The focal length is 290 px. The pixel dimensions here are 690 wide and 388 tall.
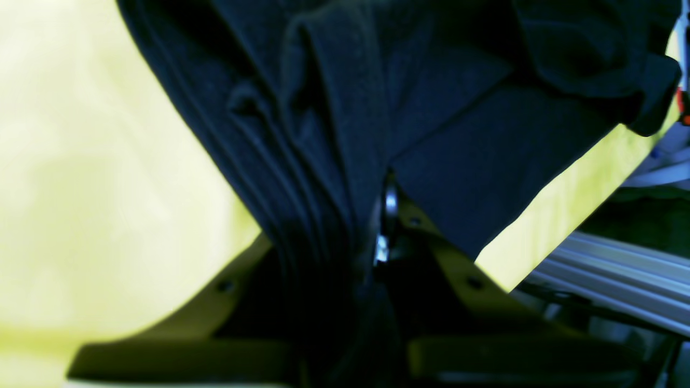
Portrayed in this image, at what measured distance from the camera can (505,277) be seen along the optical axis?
11.29 inches

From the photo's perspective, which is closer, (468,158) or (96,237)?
(96,237)

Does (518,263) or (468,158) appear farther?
(518,263)

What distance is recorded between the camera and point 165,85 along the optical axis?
112mm

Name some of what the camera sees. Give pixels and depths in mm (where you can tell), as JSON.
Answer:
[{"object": "T-shirt", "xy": [345, 140]}, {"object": "pale metal rail", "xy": [620, 281], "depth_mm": 342}]

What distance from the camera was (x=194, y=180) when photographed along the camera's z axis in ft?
0.417

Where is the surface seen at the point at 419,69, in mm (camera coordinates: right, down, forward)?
(42, -78, 179)

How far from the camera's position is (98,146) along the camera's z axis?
0.107 meters

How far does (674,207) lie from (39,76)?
1561 mm

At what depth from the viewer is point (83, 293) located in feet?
0.370

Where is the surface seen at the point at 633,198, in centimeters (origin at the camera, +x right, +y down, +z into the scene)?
(110.1, 0.4, 112.6)

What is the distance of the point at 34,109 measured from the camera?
96 millimetres

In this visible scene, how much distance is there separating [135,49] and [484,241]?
9.37 inches

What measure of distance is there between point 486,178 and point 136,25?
0.220 metres

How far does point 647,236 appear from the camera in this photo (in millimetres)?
1046

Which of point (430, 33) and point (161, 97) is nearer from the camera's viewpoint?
point (161, 97)

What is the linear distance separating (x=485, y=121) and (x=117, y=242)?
0.762 feet

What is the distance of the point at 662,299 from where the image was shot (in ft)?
1.023
